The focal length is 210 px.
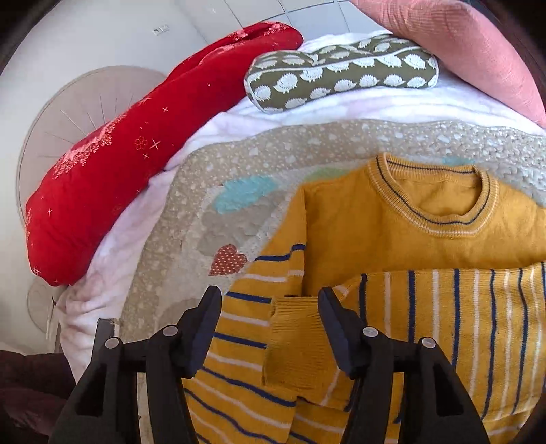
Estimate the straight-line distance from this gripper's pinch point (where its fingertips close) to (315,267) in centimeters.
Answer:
6.6

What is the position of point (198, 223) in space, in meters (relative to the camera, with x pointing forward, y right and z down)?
(0.295, -0.103, -0.018)

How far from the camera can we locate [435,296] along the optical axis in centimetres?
12.1

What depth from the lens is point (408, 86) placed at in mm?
253

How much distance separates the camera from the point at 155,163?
439mm

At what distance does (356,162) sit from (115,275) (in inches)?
18.26

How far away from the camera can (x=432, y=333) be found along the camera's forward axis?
109 millimetres

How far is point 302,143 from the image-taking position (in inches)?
10.72

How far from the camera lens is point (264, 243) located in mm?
231

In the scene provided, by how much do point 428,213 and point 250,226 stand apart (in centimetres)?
19.7

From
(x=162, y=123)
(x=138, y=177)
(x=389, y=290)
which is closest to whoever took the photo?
(x=389, y=290)

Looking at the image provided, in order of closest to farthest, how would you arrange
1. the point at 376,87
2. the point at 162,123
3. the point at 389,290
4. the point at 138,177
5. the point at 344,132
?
the point at 389,290 < the point at 344,132 < the point at 376,87 < the point at 162,123 < the point at 138,177

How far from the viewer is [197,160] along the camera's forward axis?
37.2 cm

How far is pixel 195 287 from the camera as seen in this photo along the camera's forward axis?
9.43 inches

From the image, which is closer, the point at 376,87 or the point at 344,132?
the point at 344,132

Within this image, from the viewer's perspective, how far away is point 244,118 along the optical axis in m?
0.38

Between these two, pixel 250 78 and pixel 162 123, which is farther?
pixel 162 123

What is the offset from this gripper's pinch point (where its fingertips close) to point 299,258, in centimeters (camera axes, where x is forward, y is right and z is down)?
(5.0, 2.5, -1.7)

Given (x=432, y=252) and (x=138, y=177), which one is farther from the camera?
(x=138, y=177)

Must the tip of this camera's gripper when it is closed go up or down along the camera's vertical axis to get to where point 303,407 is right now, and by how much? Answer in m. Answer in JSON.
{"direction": "down", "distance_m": 0.091}

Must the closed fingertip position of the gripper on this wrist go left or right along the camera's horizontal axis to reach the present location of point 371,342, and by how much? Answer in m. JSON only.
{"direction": "right", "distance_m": 0.038}

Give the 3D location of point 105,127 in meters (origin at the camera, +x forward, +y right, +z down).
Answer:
(0.367, -0.428, -0.283)

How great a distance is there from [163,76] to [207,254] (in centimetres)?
171.2

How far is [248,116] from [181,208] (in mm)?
230

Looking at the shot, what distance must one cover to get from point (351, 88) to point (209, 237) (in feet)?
1.17

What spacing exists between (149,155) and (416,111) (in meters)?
0.55

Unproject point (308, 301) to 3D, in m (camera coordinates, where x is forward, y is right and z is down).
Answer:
(0.147, 0.029, 0.049)
